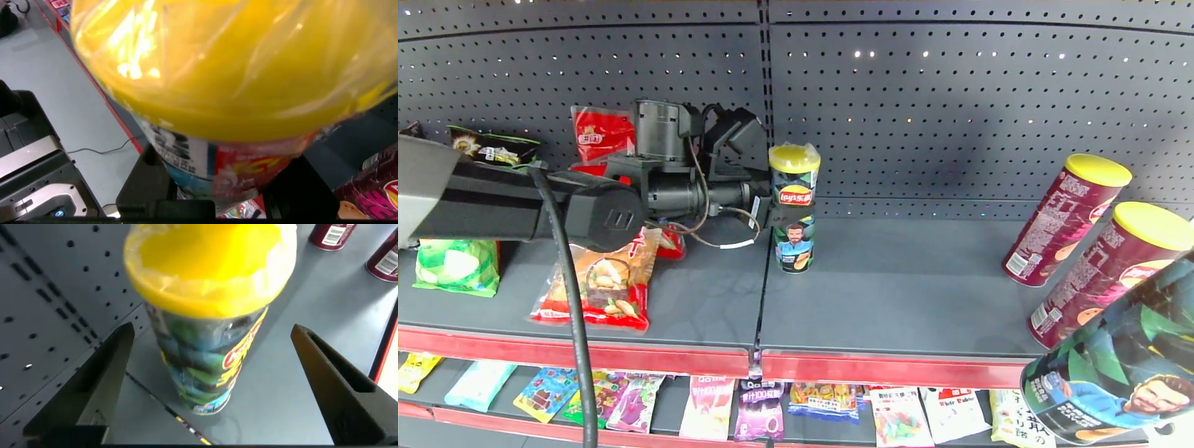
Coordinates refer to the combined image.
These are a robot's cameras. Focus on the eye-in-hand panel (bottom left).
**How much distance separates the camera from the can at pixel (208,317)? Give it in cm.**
8.0cm

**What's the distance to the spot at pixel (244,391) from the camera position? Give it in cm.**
26.6cm

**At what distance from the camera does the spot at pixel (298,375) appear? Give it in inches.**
10.8in

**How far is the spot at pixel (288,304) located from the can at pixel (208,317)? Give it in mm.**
300mm

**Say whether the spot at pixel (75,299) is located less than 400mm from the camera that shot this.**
yes

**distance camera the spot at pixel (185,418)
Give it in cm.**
25.3cm

